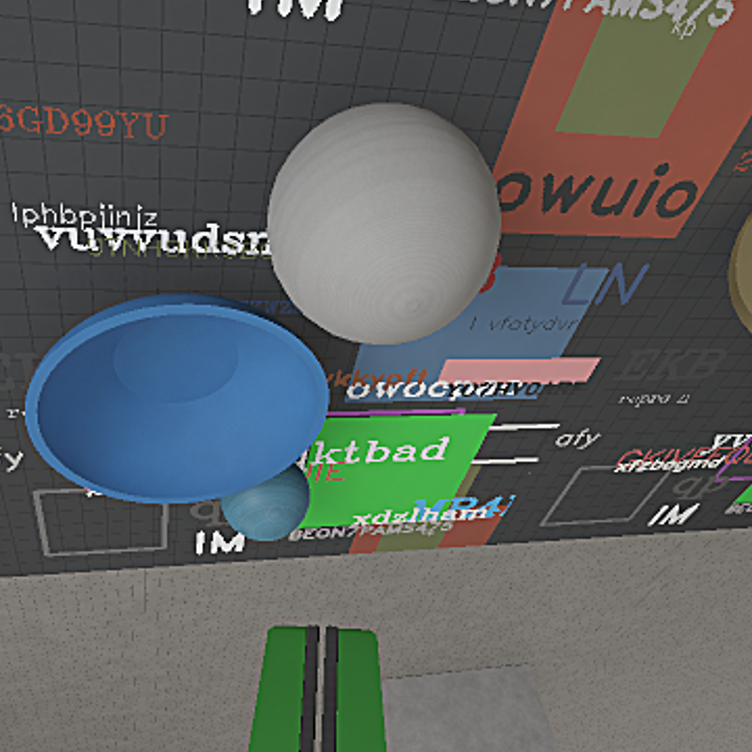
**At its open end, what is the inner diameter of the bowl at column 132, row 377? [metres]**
0.098

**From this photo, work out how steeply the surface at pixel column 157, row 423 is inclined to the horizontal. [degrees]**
36

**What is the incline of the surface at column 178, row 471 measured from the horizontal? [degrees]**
54

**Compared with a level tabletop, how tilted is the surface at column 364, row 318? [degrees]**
23

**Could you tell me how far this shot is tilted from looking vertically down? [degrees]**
49

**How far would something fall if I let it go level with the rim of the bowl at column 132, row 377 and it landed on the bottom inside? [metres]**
0.029

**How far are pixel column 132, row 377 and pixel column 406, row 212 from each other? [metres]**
0.143

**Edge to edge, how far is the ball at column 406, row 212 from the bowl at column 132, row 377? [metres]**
0.014

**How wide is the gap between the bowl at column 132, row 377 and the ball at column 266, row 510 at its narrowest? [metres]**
0.007

